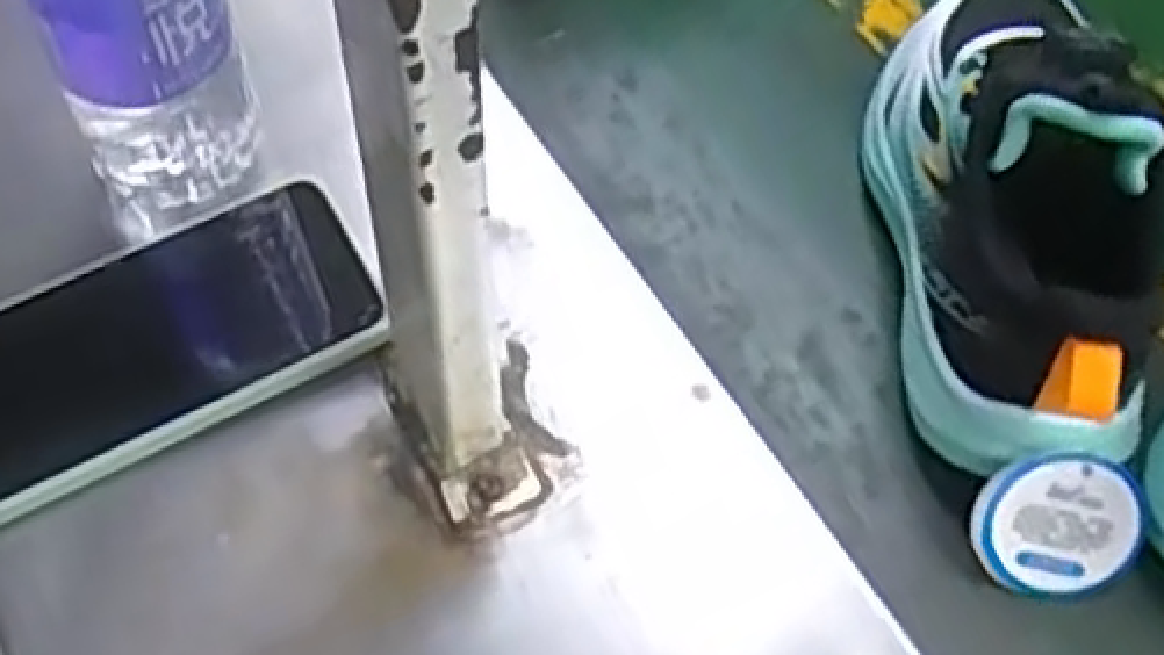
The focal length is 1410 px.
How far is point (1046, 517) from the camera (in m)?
0.44
